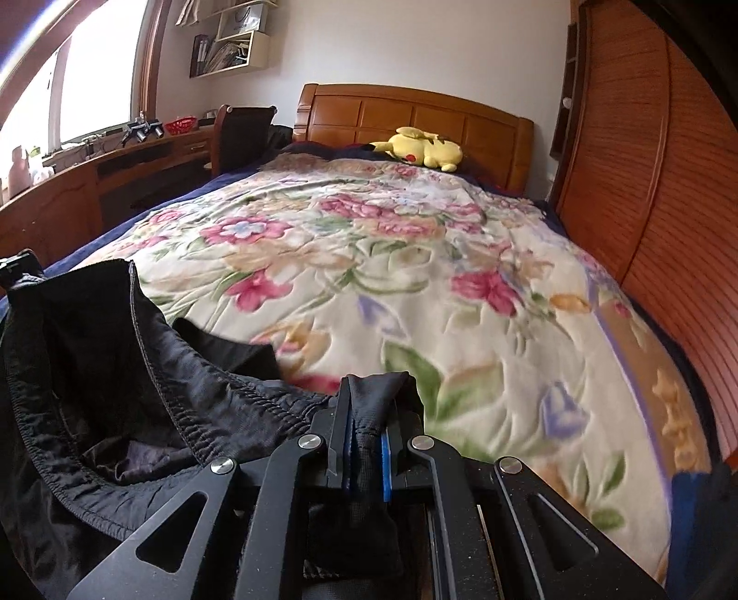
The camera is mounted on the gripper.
- Report the depth value at the surface at column 157, row 156. Round it. Answer in a sentence.
- Its depth is about 1.1 m.
- Given the surface at column 480, row 92 and the surface at column 411, row 492, return the one farther from the camera. Answer in a sentence.
- The surface at column 480, row 92 is further.
- For the surface at column 282, row 472 and the surface at column 475, row 172, which is farther from the camera? Answer in a sentence.
- That's the surface at column 475, row 172.
